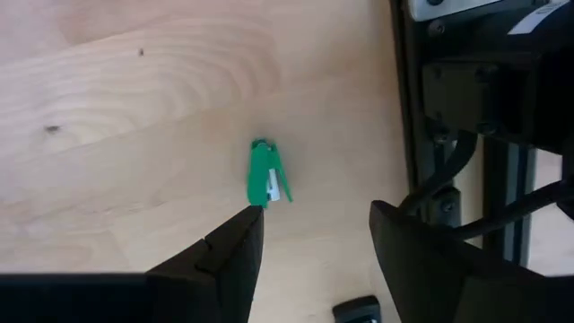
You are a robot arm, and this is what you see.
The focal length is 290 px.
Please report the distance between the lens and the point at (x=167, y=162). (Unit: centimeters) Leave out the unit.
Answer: 16.2
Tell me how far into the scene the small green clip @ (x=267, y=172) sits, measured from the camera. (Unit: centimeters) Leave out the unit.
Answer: 16.1
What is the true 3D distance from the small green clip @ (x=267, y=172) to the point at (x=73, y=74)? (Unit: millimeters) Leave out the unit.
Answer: 108
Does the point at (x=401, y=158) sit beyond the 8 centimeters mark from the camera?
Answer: yes
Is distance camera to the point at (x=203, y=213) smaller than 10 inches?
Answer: yes
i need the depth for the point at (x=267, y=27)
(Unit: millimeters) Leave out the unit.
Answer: 141
